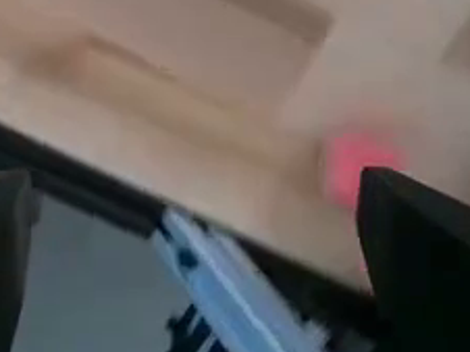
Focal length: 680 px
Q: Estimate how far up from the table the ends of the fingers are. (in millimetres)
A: 129
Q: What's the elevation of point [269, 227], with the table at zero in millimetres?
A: 0
